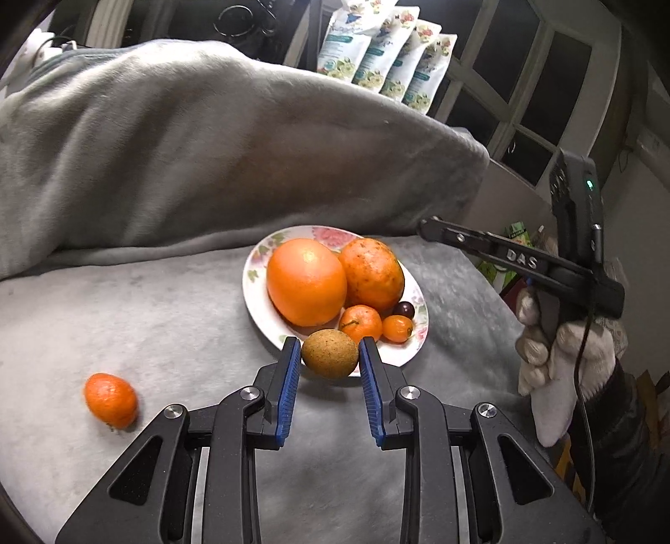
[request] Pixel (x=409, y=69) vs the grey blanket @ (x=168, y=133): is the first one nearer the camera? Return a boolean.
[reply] False
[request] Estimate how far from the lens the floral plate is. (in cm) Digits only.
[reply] 22.2
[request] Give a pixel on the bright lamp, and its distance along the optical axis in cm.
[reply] Not visible.
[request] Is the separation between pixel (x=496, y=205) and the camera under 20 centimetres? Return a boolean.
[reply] False
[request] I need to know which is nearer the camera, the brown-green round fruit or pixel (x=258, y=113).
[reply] brown-green round fruit
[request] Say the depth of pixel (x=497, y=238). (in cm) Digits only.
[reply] 14.0
